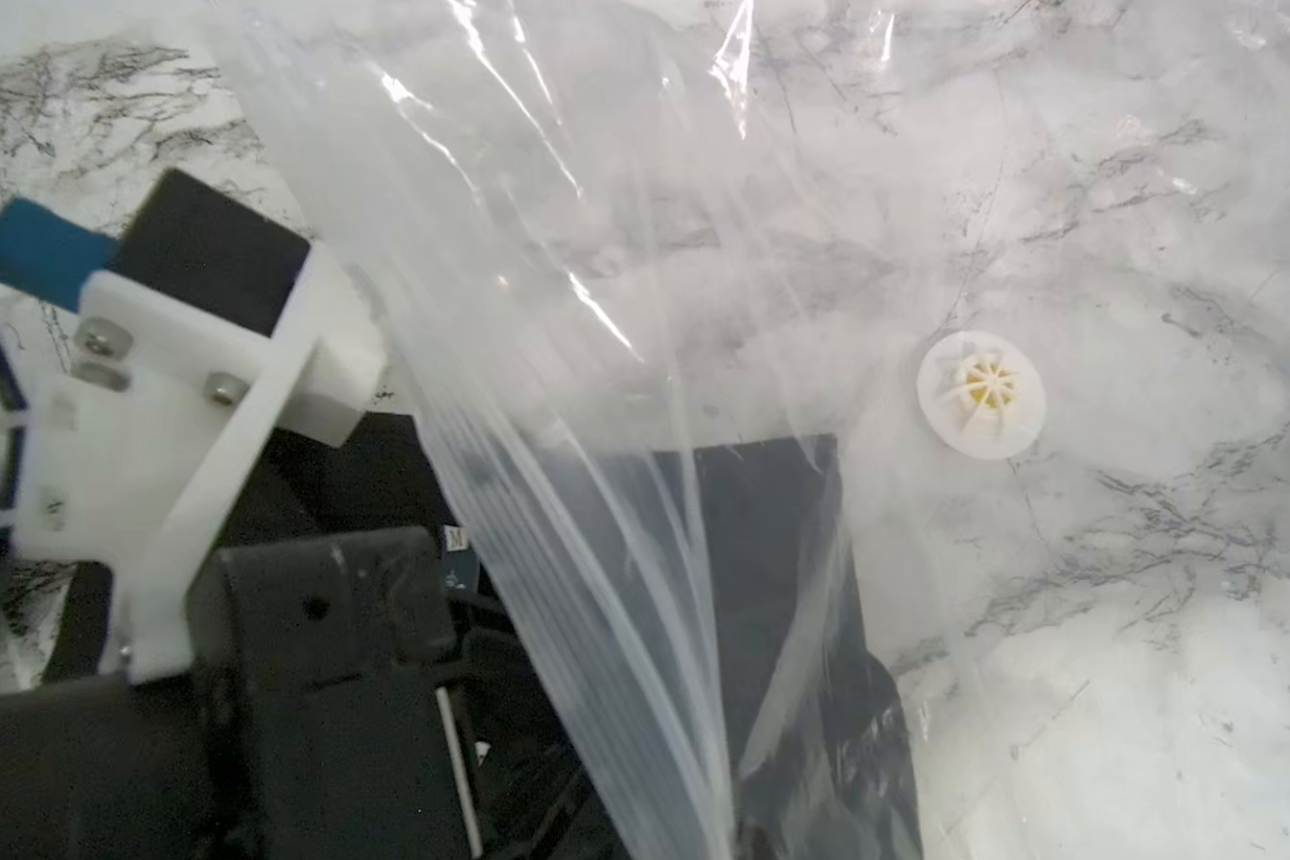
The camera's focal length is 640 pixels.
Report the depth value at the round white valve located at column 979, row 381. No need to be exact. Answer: I'd estimate 28 cm.
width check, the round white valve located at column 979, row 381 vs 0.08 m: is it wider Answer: no
